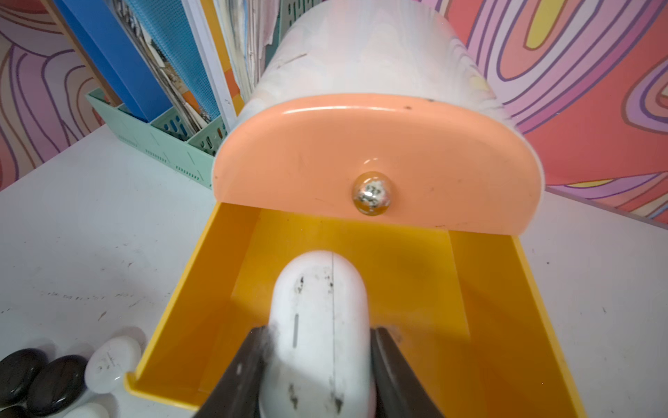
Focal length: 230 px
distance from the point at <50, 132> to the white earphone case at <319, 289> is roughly 26.8 inches
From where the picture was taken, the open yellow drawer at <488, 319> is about 6.9 inches away.
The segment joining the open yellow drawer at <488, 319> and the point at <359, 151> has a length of 6.2 inches.
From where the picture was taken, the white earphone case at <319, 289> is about 3.6 inches away.
